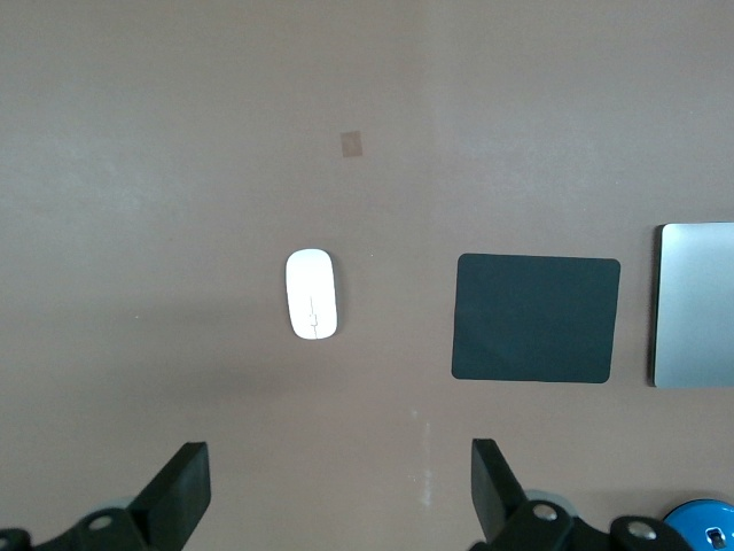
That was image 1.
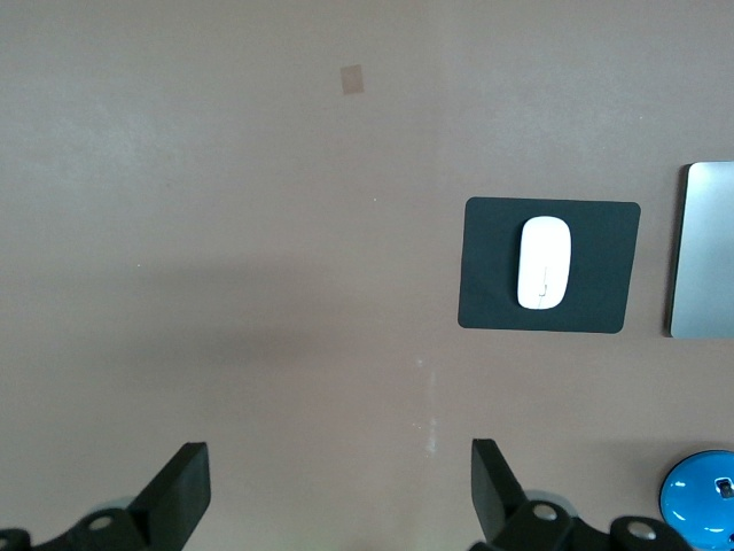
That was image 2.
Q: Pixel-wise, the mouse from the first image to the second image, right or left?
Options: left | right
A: right
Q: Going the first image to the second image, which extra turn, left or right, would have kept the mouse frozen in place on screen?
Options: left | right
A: right
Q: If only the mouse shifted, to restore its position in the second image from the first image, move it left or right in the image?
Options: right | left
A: right
